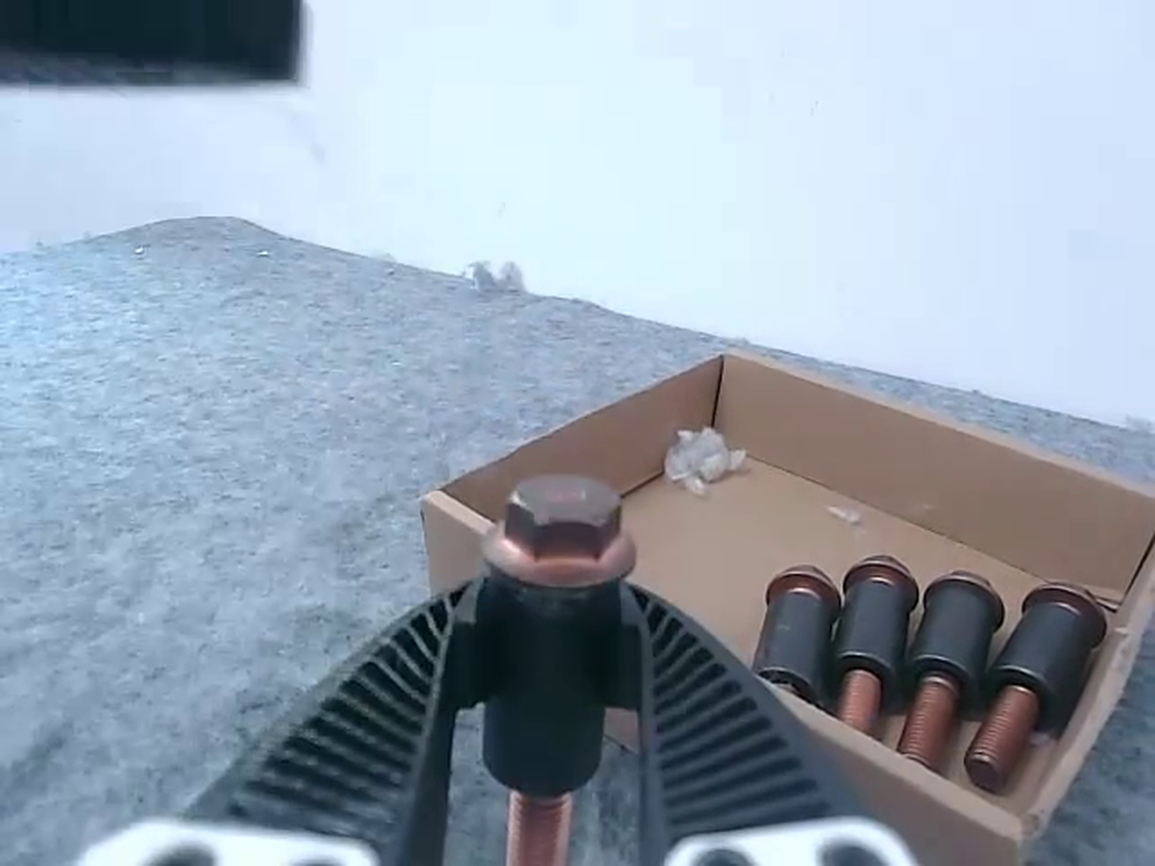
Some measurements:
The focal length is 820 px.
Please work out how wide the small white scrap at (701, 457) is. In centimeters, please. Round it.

About 2 centimeters, judging by the image.

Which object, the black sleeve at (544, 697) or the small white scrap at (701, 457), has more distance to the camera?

The small white scrap is the more distant one.

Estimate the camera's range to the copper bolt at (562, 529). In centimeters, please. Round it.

Close to 11 centimeters.

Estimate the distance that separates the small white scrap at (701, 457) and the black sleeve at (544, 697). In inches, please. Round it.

Roughly 8 inches.

